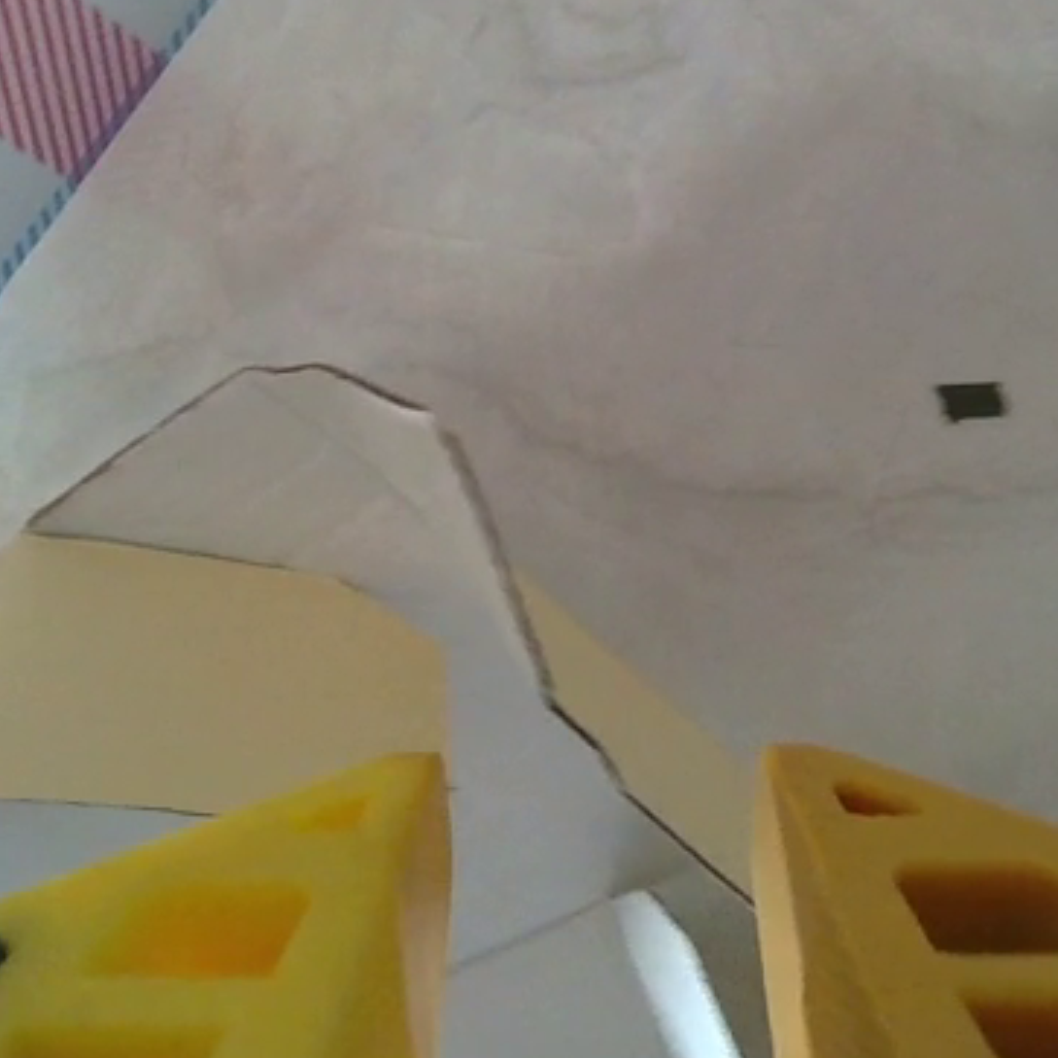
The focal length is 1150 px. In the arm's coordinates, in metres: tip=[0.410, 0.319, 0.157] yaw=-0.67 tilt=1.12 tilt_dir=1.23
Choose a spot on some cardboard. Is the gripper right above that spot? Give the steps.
Cardboard: at (272, 598)
Going straight down, the gripper lands at: (1055, 959)
Error right in the picture: about -0.061 m
Error up in the picture: about 0.036 m
Picture right, in the arm's axes = (cos(yaw), sin(yaw)) = (cos(-0.67), sin(-0.67)) = (0.784, -0.621)
Picture up, in the arm's axes = (-sin(yaw), cos(yaw)) = (0.621, 0.784)
Move = error right * picture right + error up * picture up = -0.061 * (0.784, -0.621) + 0.036 * (0.621, 0.784) = (-0.025, 0.066) m
Goal = tip + move = (0.410, 0.319) + (-0.025, 0.066) = (0.385, 0.385) m
Length of the move = sqrt((-0.025)^2 + 0.066^2) = 0.071 m
Lined up (within 0.02 m)? 0.071 >= 0.02, so no
